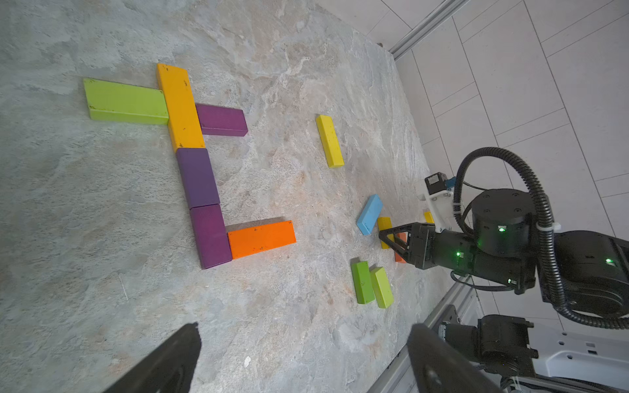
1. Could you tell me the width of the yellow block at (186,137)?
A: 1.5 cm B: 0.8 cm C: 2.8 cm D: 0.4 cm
C
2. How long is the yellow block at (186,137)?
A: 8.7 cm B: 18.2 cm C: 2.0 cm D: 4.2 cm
A
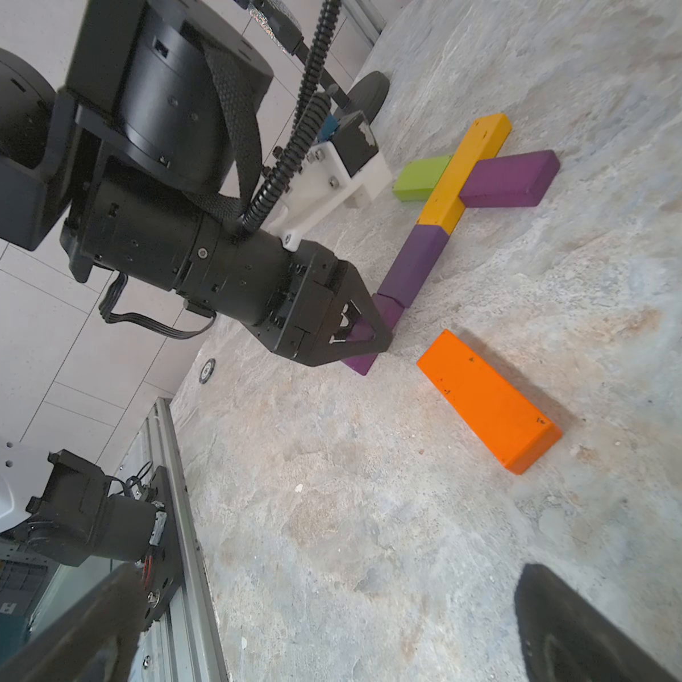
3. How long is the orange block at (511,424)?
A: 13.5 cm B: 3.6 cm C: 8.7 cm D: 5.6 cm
C
